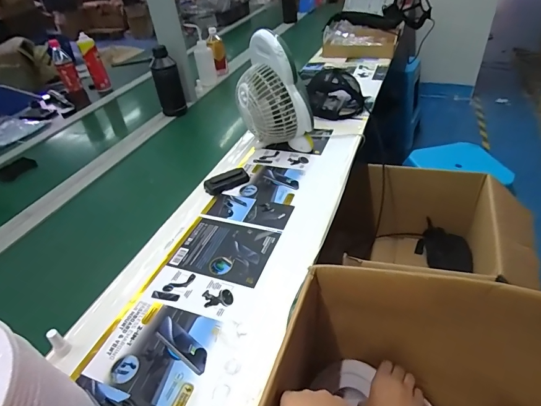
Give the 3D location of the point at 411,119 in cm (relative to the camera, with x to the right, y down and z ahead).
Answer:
(82.9, -49.4, 205.5)

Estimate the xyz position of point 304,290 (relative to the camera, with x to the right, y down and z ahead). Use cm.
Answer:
(5.2, 13.1, 52.3)

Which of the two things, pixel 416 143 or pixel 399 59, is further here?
pixel 416 143

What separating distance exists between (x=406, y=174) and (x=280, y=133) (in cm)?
41.5

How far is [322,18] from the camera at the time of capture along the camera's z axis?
2.369 meters

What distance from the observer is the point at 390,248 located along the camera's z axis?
119.3cm

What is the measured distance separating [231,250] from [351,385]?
36.0 centimetres

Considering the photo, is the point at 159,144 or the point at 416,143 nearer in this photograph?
the point at 159,144

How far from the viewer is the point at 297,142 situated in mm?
916

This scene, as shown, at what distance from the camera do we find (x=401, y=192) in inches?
42.21

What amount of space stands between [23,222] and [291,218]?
2.175ft

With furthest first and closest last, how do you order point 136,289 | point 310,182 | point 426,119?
point 426,119 → point 310,182 → point 136,289

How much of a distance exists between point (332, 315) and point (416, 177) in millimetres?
579

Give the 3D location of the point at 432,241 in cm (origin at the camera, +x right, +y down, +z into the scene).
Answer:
(49.5, 11.8, 106.7)

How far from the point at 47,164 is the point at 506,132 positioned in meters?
2.636

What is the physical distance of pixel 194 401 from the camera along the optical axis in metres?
0.473

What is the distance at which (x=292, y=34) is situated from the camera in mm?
1945

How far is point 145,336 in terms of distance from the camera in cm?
55.9

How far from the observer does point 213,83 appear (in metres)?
1.347

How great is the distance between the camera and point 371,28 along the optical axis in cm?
157.2

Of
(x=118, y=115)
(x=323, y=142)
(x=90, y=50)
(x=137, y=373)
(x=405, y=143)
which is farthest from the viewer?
(x=405, y=143)

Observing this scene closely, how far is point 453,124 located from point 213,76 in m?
1.871

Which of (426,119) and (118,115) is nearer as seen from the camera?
(118,115)
